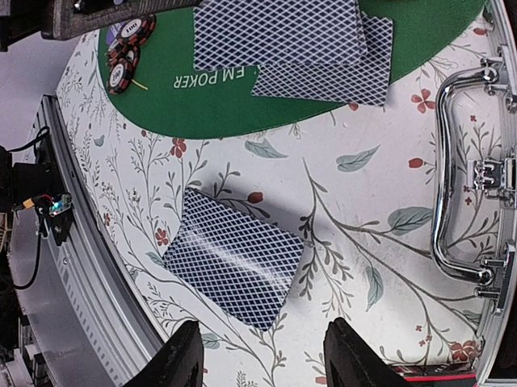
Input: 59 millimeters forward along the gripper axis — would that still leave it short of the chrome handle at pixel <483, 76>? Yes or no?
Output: no
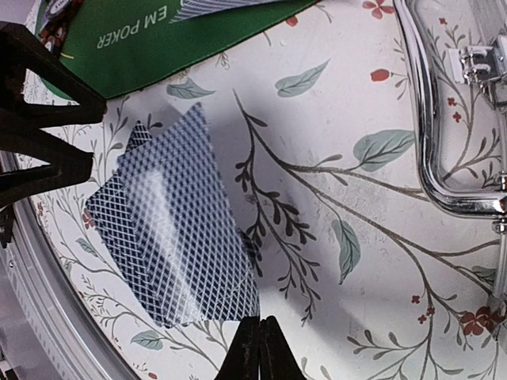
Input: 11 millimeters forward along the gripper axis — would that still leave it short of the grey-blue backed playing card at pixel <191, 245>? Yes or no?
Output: yes
